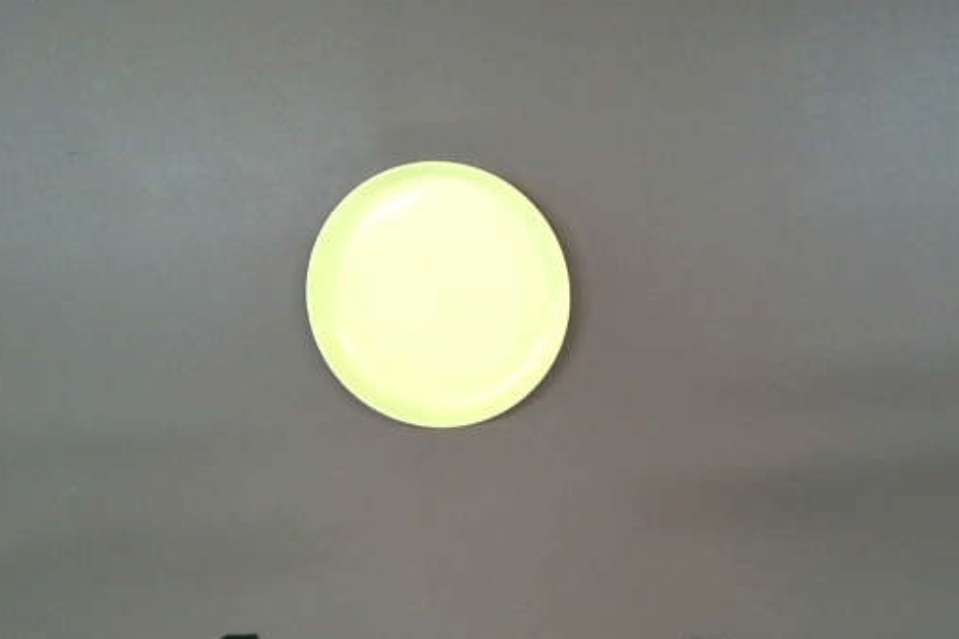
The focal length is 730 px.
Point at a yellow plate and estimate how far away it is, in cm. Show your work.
Location: (437, 295)
Edges: (343, 199), (533, 389)
Apparent size = sqrt((533 - 343)**2 + (389 - 199)**2) = 269 px
Real size ~ 18.7 cm
Distance = focal length * real size / apparent size = 730 * 18.7 / 269 = 50.7 cm
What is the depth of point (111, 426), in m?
0.557
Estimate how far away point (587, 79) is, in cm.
49.2
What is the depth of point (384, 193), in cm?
50.0
